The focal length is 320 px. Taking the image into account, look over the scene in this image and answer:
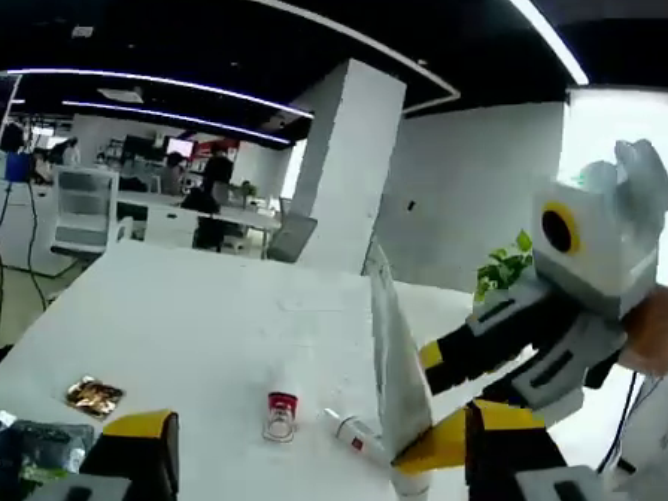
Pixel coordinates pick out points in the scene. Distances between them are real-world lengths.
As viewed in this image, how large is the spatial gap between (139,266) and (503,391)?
85.4 centimetres

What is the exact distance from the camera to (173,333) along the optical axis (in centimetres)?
46.8

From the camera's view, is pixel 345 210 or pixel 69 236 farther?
pixel 345 210

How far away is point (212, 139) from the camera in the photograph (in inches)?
191.05

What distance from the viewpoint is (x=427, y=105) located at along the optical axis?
3.676 metres

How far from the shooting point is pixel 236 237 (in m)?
3.276

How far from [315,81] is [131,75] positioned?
2.696 meters

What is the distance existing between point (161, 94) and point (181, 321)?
5134 mm

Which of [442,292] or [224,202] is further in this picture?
[224,202]

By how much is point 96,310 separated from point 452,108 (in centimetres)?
396.3

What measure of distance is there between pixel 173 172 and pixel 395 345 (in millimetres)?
4524

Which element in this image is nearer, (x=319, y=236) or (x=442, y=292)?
(x=442, y=292)

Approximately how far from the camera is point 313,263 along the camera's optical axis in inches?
121.78

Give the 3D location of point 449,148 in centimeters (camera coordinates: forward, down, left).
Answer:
(332.7, -118.3, -133.2)

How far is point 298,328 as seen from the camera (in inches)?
25.24

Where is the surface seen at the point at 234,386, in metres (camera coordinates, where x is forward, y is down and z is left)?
(0.380, 0.183, 0.133)

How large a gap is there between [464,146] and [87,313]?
11.577 ft

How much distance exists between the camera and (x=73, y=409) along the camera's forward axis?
0.711 feet

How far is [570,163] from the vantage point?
205.9 centimetres

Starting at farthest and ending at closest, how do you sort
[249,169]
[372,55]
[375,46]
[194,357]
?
[249,169] → [372,55] → [375,46] → [194,357]

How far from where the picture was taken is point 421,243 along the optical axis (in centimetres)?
343.0

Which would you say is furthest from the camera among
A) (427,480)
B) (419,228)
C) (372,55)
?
(419,228)

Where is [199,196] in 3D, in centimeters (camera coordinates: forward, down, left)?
(236.7, -45.2, 109.0)
